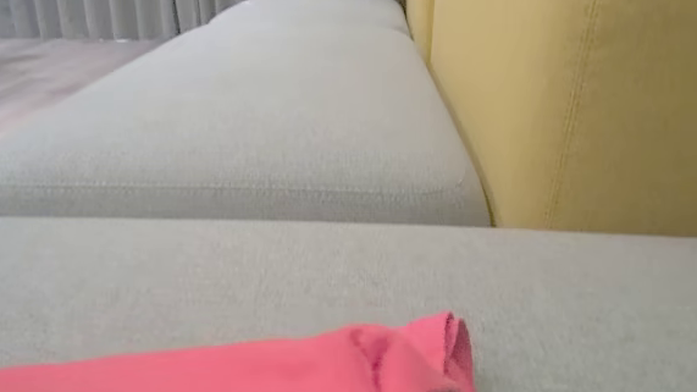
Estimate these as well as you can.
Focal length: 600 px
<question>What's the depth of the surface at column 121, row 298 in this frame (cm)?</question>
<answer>29.9 centimeters</answer>
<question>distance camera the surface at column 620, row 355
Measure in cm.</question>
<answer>26.2 centimeters</answer>
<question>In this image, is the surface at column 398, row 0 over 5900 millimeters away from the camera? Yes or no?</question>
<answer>no</answer>
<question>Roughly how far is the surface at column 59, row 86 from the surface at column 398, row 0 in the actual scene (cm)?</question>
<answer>141.8 centimeters</answer>
